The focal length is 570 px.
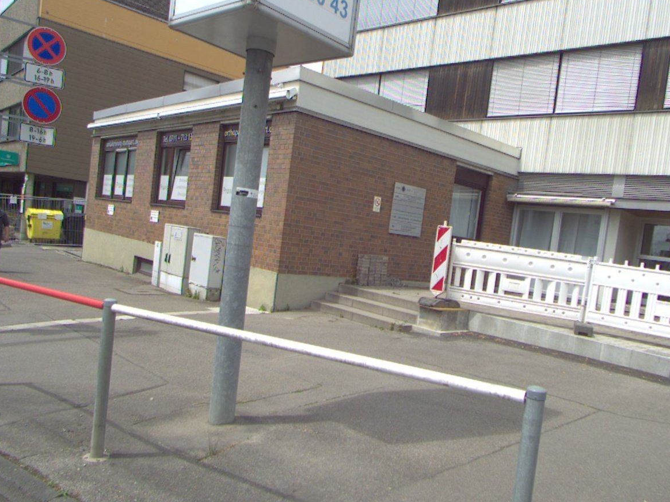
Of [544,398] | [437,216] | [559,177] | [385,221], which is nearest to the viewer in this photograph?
[544,398]

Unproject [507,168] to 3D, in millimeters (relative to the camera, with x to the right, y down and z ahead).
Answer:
(4475, -2064, 14630)

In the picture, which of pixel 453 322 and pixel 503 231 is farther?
pixel 503 231

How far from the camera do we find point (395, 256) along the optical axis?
40.2 ft

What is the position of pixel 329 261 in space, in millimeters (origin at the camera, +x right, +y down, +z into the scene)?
(-92, 213, 11013)

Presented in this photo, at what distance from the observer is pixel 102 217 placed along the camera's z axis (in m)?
17.5

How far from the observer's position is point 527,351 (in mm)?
7991

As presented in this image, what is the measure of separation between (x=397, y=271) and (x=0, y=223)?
366 inches

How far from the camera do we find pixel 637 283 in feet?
26.7

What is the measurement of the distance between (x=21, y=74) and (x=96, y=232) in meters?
11.9

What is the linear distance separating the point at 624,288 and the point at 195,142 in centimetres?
934

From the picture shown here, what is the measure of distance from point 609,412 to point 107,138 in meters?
16.2

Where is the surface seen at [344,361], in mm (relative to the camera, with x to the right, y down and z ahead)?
(115, 1276, 6719)

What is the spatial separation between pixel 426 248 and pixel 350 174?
109 inches

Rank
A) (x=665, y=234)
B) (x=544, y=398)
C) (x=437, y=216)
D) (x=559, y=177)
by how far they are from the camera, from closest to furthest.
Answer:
1. (x=544, y=398)
2. (x=437, y=216)
3. (x=559, y=177)
4. (x=665, y=234)

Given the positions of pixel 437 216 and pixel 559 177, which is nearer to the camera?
pixel 437 216

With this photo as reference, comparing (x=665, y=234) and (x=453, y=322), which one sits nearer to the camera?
(x=453, y=322)

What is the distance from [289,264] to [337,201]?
1569mm

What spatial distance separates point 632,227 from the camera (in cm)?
1390

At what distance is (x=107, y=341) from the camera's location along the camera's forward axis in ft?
22.5

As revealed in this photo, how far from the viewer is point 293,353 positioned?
693 centimetres

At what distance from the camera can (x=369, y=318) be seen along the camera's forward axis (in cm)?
965

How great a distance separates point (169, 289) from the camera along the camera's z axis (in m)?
12.6
